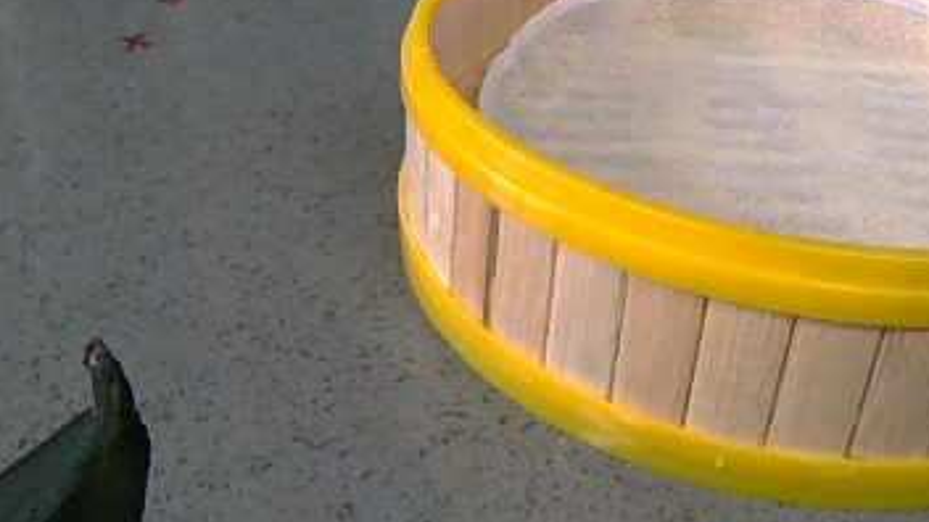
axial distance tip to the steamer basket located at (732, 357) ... 3.8 in.
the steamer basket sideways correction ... Right 1.7 in.
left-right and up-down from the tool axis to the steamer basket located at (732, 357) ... Right 1.7 in / down 2.6 in.
